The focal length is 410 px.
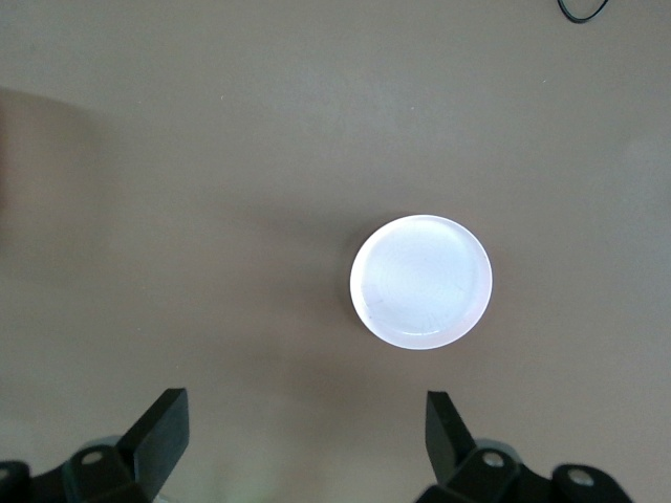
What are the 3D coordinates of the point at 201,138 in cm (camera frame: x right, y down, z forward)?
(-17.7, -14.9, 52.5)

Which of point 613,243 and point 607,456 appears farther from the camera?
point 607,456

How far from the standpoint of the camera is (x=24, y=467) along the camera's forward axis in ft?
0.326

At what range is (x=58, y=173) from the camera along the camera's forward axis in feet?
1.797

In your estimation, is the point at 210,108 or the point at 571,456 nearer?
the point at 210,108

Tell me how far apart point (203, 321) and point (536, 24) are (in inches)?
22.53

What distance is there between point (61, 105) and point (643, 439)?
0.929m

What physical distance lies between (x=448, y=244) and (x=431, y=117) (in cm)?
16.1

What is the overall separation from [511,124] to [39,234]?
65.4cm

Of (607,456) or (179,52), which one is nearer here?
(179,52)

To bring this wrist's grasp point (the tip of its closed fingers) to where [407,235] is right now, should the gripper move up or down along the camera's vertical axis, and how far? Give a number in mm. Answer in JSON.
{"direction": "up", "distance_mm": 83}

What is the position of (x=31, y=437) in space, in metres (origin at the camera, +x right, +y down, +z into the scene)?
(-0.494, 0.298, 0.649)

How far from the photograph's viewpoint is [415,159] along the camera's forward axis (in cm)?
51.4

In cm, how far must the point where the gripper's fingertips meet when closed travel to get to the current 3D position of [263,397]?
47.9

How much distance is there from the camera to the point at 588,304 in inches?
21.30

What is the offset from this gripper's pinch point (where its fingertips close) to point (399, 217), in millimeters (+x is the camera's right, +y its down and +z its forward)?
(92, -107, 368)

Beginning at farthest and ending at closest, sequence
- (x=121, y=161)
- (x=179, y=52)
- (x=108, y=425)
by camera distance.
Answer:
1. (x=108, y=425)
2. (x=121, y=161)
3. (x=179, y=52)

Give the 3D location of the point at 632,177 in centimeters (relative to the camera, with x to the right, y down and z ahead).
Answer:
(36.8, -9.5, 50.2)

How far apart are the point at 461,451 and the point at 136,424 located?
0.095 metres

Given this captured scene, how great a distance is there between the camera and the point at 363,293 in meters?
0.549

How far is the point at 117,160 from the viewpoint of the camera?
1.768 feet

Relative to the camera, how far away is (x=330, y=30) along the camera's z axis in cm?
48.7

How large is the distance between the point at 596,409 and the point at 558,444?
7.6 centimetres

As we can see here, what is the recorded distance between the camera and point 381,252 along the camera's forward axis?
1.759ft

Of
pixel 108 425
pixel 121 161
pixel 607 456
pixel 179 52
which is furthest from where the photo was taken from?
pixel 108 425

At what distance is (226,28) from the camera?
494 millimetres

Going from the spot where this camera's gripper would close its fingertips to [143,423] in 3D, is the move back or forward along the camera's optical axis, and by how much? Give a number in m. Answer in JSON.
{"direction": "back", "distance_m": 0.043}
